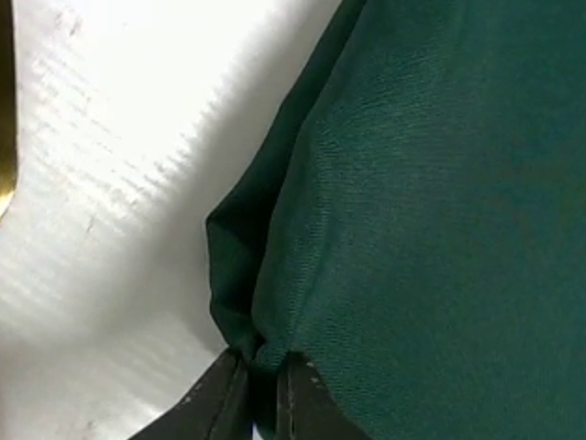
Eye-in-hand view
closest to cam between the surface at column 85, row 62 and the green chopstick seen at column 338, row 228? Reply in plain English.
I can't tell, because I don't see any green chopstick.
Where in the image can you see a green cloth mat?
column 583, row 158
